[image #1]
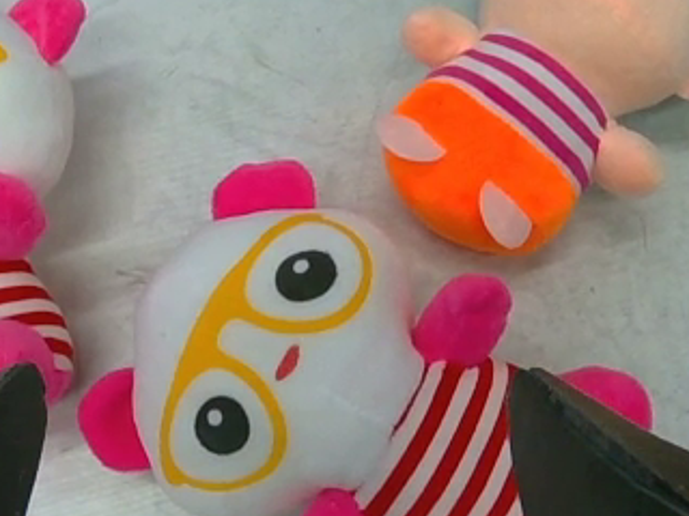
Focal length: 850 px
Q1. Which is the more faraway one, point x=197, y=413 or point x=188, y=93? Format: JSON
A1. {"estimate": "point x=188, y=93"}

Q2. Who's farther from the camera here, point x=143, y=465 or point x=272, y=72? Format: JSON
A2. {"estimate": "point x=272, y=72"}

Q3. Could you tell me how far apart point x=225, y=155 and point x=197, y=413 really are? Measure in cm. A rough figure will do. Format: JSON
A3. {"estimate_cm": 15}

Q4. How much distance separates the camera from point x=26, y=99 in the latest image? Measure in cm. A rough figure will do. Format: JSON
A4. {"estimate_cm": 32}

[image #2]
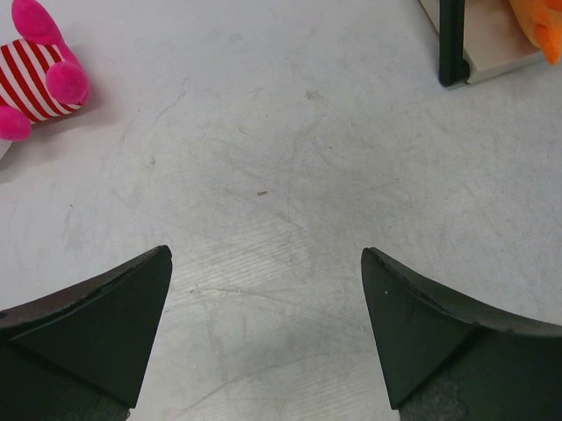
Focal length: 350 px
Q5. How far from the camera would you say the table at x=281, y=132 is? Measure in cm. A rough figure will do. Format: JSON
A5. {"estimate_cm": 38}

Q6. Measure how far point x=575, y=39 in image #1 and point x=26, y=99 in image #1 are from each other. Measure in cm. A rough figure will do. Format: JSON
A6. {"estimate_cm": 21}

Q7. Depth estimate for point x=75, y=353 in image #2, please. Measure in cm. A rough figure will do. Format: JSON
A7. {"estimate_cm": 8}

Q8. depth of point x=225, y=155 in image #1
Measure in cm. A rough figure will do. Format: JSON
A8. {"estimate_cm": 40}

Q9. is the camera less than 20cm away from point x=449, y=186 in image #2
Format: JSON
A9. {"estimate": false}

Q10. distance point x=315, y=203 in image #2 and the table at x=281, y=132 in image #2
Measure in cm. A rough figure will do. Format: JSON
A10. {"estimate_cm": 9}

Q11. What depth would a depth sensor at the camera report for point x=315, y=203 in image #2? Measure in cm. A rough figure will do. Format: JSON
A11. {"estimate_cm": 37}

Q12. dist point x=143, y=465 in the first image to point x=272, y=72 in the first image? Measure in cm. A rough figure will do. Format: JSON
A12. {"estimate_cm": 20}

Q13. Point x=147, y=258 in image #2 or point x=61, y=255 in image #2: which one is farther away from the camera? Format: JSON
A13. {"estimate": "point x=61, y=255 in image #2"}

